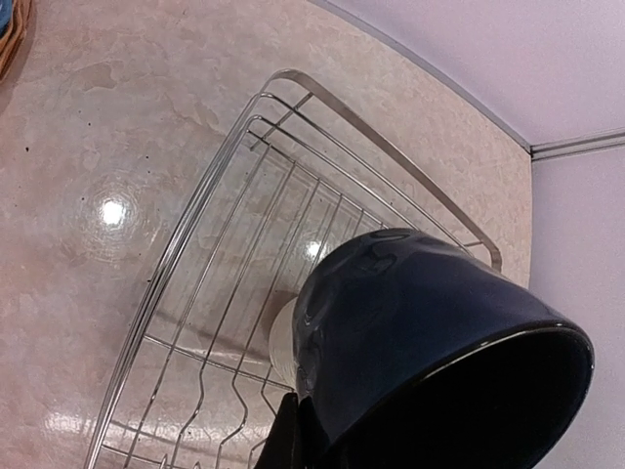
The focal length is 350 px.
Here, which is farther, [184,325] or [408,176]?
[408,176]

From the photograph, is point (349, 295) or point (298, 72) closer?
point (349, 295)

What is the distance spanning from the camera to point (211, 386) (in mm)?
287

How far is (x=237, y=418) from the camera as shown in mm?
298

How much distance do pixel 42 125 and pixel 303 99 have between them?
0.254 metres

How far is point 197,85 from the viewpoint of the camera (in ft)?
0.961

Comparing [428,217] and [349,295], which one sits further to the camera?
[428,217]

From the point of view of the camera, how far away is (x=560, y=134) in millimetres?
607

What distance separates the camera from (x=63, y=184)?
230 mm

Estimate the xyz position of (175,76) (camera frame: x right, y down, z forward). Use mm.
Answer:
(-129, -148, 281)

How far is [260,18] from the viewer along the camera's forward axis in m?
0.328

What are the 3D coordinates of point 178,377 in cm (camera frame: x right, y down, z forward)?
(-12.0, 12.6, 27.2)

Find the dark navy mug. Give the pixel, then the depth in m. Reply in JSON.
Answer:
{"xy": [430, 332], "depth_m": 0.065}

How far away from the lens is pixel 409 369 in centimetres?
6.1

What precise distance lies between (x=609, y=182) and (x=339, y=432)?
31.83 inches

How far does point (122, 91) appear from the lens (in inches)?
10.07

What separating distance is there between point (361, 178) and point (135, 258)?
254 millimetres

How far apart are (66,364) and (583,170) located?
0.934 meters
